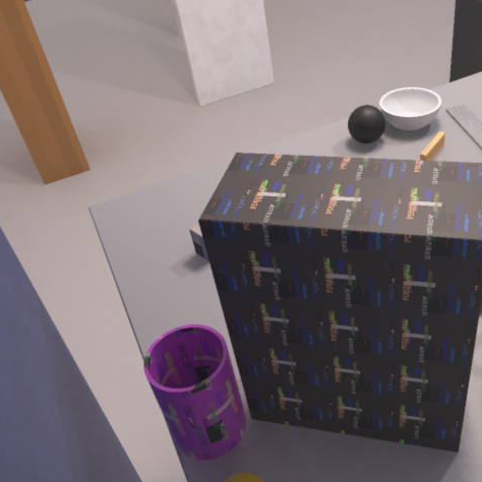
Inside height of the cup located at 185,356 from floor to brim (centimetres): 10.0cm
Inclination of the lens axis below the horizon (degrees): 40 deg
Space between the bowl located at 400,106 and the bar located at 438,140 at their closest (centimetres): 3.1cm
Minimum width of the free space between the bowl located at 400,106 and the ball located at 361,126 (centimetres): 0.8cm
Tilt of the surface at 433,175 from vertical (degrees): 90 deg
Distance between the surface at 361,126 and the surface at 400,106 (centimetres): 12.3cm
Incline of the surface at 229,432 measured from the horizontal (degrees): 89 deg
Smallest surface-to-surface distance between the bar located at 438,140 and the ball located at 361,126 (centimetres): 7.3cm
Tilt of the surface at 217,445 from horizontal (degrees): 89 deg
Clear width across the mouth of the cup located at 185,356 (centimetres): 6.3cm
